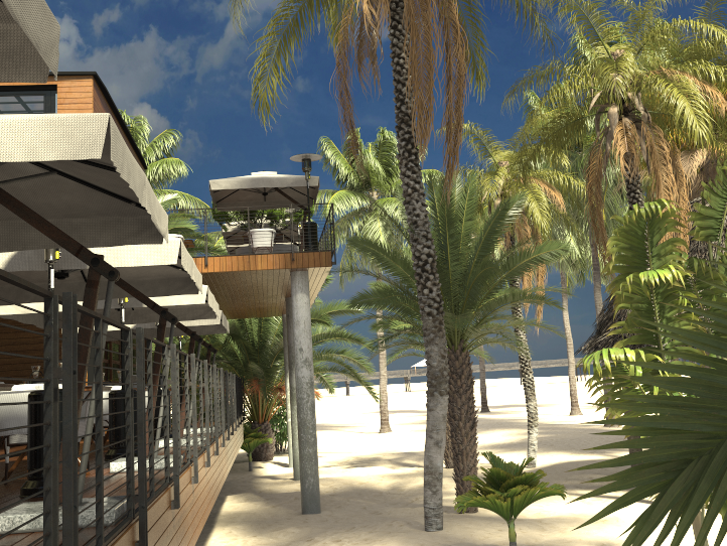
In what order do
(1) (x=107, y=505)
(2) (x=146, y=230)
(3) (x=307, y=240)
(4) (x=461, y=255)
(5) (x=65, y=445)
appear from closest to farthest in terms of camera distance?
(5) (x=65, y=445) → (1) (x=107, y=505) → (2) (x=146, y=230) → (4) (x=461, y=255) → (3) (x=307, y=240)

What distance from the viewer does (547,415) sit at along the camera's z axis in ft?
174

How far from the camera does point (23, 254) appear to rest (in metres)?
7.16

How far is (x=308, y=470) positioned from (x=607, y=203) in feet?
68.2

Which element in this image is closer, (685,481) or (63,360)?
(685,481)

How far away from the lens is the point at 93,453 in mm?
11112

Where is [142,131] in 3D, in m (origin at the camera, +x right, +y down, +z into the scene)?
(-10.81, -6.94, 43.65)

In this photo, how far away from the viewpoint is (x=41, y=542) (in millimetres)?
4223

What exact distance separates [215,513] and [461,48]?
1046cm

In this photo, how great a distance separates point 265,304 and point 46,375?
73.3 feet

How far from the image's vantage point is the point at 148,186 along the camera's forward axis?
17.2 ft

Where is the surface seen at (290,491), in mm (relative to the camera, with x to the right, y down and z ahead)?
(-1703, 5095, 21398)

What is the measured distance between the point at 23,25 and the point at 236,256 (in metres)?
15.5

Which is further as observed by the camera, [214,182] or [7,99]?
[214,182]

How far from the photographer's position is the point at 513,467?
12200mm

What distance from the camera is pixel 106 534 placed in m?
4.32

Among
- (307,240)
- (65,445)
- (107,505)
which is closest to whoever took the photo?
(65,445)

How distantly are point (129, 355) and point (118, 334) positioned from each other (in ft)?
38.5

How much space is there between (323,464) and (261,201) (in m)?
10.4

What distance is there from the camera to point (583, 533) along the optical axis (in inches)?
542

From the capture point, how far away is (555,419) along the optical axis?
48.2m

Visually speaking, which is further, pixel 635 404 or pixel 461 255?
pixel 461 255

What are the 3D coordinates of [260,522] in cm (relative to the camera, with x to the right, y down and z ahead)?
(-191, 461, 1699)
